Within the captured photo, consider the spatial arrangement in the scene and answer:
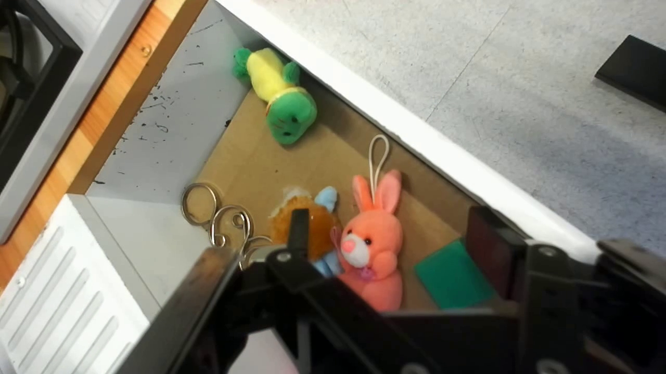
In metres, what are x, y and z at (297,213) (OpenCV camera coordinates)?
(-0.013, 0.011, 0.150)

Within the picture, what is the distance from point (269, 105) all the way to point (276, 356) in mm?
157

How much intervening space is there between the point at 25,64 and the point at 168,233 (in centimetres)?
13.0

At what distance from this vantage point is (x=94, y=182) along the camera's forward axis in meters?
0.23

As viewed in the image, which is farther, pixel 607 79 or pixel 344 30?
pixel 344 30

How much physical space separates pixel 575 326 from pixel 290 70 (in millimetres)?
193

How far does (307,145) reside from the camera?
253 mm

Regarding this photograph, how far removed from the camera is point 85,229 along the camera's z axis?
215mm

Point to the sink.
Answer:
(417, 135)

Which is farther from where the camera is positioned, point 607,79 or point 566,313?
point 607,79

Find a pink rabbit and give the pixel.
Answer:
[377,239]

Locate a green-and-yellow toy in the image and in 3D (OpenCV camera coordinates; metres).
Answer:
(279, 96), at (-0.032, -0.055, 0.229)

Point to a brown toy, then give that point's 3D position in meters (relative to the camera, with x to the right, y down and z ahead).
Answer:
(322, 228), at (-0.006, 0.024, 0.225)

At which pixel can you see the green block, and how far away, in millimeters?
[452, 275], 205 millimeters

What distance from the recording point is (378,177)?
0.751 feet

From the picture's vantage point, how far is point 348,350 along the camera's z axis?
0.253 ft

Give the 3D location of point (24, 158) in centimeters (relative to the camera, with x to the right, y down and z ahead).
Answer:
(-17.7, -1.6, 21.9)

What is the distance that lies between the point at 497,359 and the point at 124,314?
0.599 ft

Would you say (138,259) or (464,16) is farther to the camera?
(464,16)

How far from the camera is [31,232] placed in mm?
235

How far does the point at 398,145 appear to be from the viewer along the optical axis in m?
0.22

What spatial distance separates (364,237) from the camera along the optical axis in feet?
0.67
